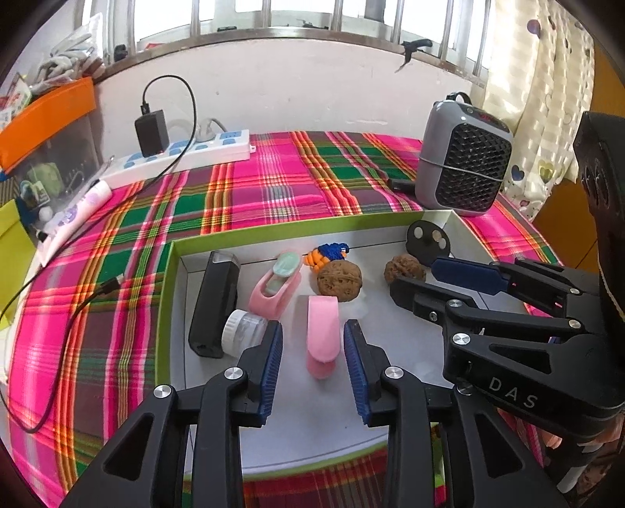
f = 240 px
**I want the one farther from the camera, the spot at (377, 215) or the spot at (313, 180). Reply in plain English.**
Of the spot at (377, 215) and the spot at (313, 180), the more remote from the camera is the spot at (313, 180).

**What's the camera depth reading for the spot at (155, 201) (cm)? Reply in plain English.**
The distance between the lens and the spot at (155, 201) is 24.0 centimeters.

**Compare the depth of the spot at (384, 244) and the spot at (503, 318). Which is farther? Reply in plain English.**
Between the spot at (384, 244) and the spot at (503, 318), the one lying at greater depth is the spot at (384, 244).

